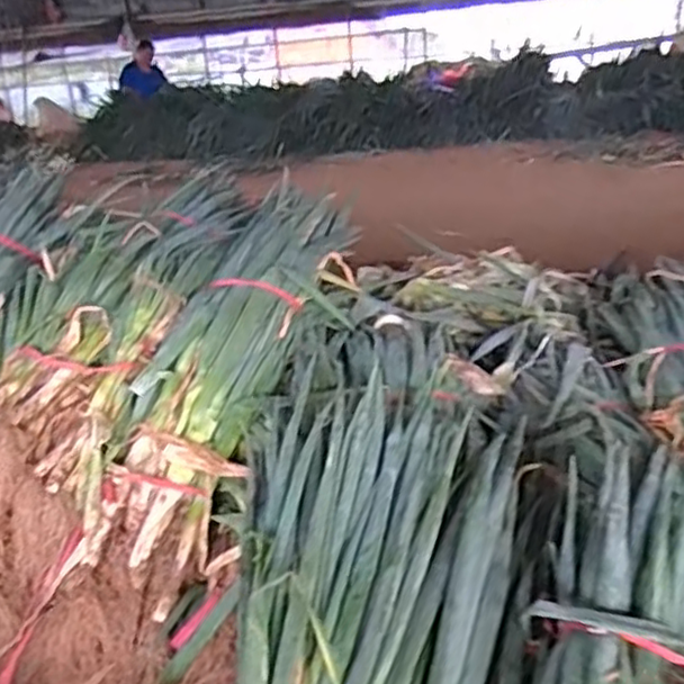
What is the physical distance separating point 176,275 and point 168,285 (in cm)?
3.3

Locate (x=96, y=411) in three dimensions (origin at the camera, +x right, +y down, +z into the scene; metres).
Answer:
(-0.367, 0.103, 1.085)

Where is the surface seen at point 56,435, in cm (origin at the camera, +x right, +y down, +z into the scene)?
(-41.2, 13.6, 105.0)

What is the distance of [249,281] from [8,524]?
536 millimetres

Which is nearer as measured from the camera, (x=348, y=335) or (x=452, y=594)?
(x=452, y=594)

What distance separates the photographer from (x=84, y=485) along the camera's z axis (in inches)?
39.95

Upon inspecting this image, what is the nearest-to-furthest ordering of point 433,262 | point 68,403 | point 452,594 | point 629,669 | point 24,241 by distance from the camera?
point 629,669
point 452,594
point 68,403
point 24,241
point 433,262

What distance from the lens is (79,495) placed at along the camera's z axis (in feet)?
3.307

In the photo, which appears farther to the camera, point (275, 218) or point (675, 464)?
point (275, 218)

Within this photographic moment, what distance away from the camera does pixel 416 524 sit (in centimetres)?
92.0

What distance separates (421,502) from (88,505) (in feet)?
1.479

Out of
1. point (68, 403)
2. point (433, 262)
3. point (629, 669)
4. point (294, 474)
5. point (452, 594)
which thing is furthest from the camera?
point (433, 262)

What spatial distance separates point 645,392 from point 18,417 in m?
1.038

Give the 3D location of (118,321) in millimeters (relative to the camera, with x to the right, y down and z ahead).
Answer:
(-364, -34, 1187)

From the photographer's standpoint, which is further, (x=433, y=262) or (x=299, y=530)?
(x=433, y=262)

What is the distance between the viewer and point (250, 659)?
2.546 feet

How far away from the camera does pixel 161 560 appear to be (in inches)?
39.28

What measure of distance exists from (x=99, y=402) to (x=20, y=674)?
37.7 cm

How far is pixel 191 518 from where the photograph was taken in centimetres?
105.1

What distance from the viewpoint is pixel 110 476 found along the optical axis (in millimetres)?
1021

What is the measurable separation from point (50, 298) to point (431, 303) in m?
0.941

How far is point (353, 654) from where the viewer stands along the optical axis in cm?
79.3

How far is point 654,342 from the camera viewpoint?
1.397 meters
